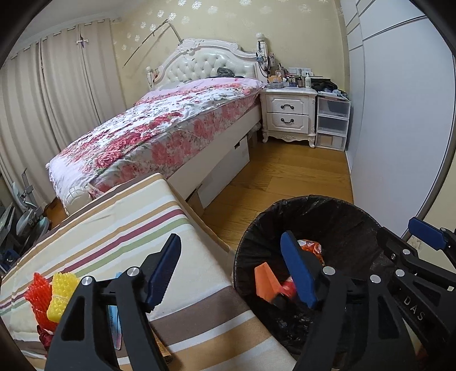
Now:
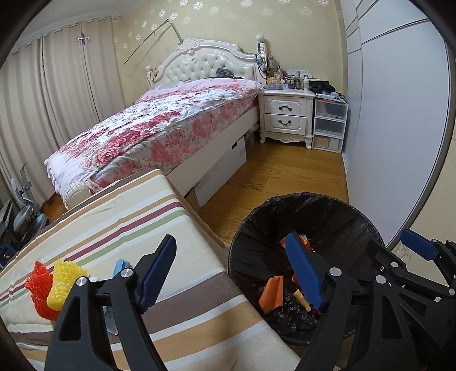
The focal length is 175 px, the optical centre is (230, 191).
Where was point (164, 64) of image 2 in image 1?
[164, 64]
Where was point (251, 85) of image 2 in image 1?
[252, 84]
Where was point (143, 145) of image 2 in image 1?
[143, 148]
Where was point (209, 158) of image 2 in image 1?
[211, 158]
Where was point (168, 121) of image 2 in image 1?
[169, 122]
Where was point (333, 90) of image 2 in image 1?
[335, 87]
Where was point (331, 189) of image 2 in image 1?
[335, 188]
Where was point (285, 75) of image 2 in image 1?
[286, 73]
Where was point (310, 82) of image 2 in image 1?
[311, 80]
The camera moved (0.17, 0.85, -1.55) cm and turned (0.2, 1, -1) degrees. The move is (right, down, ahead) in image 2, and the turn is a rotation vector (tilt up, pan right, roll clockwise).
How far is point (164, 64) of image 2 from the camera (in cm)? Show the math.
Match in image 1: (164, 64)
Lens distortion: too large to triangulate
Depth by eye ≈ 194.1 cm
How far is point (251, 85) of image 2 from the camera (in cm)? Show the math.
Match in image 1: (252, 84)
Lens distortion: too large to triangulate
Depth by eye ≈ 131.3 cm
